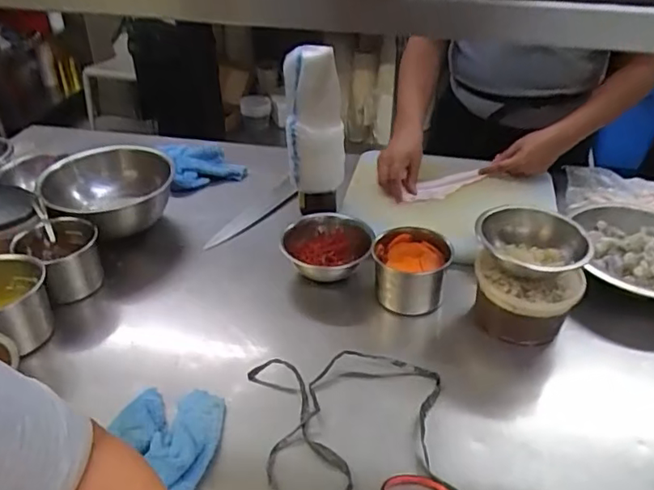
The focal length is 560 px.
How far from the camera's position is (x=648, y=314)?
847 mm

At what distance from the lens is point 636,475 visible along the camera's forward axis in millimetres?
645

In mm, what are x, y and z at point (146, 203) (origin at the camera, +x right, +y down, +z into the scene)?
(-323, -74, 1009)

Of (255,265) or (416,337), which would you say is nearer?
(416,337)

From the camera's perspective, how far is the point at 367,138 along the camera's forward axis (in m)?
2.814

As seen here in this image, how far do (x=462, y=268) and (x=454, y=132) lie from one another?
0.427m

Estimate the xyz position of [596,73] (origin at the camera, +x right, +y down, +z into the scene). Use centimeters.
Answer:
(59.8, -38.2, 125.3)

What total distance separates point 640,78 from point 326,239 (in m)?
0.761

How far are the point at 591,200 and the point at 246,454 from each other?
80.1 cm

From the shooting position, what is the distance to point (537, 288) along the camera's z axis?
790 millimetres

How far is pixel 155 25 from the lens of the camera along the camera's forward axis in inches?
94.86

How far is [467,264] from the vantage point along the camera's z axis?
947 millimetres

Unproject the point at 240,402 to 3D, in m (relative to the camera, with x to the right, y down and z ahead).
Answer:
(-0.112, 0.205, 0.736)

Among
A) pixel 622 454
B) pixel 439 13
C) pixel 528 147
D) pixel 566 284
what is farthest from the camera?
pixel 528 147

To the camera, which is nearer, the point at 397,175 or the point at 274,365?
the point at 274,365

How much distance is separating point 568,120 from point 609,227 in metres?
0.248

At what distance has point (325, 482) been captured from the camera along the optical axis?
0.629 metres

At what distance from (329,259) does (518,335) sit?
322 mm

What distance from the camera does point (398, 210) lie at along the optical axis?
3.555 feet

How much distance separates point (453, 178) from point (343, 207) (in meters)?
0.253

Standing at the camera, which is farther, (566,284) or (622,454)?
(566,284)

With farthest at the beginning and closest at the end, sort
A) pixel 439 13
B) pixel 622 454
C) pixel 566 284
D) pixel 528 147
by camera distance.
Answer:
pixel 528 147, pixel 566 284, pixel 622 454, pixel 439 13

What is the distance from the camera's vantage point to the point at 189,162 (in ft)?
3.921
